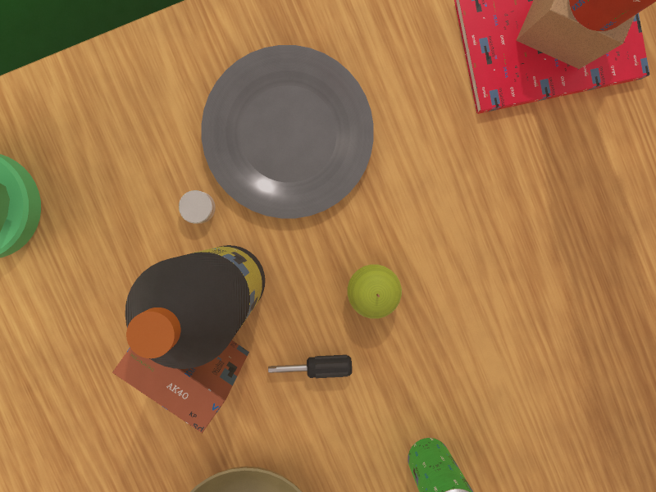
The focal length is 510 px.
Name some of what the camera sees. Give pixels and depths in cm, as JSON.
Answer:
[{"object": "screwdriver", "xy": [320, 366], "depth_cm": 61.6}, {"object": "plate", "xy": [287, 131], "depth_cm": 62.5}, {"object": "bottle", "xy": [193, 305], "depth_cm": 36.2}, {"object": "cylinder", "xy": [197, 207], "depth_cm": 60.6}]

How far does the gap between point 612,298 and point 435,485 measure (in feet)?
1.076

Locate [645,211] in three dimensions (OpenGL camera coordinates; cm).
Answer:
(40.0, 4.3, -64.7)

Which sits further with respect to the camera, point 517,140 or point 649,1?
point 517,140

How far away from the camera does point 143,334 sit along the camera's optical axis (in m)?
0.324

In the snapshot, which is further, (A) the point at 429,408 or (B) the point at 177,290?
(A) the point at 429,408

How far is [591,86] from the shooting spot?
62.1 cm

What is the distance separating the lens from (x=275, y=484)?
63.5 cm

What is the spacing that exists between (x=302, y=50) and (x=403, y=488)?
55.6 centimetres

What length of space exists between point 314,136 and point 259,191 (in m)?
0.095

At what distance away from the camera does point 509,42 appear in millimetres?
616

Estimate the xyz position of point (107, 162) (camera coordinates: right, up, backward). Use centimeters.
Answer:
(-26.7, 10.1, -62.4)

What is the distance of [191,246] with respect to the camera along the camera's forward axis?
63.2 centimetres

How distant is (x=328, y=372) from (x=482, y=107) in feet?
1.211

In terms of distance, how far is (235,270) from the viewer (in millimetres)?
462

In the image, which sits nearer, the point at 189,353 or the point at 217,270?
the point at 189,353

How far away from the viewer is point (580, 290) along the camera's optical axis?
64.9 cm

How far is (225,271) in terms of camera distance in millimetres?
419
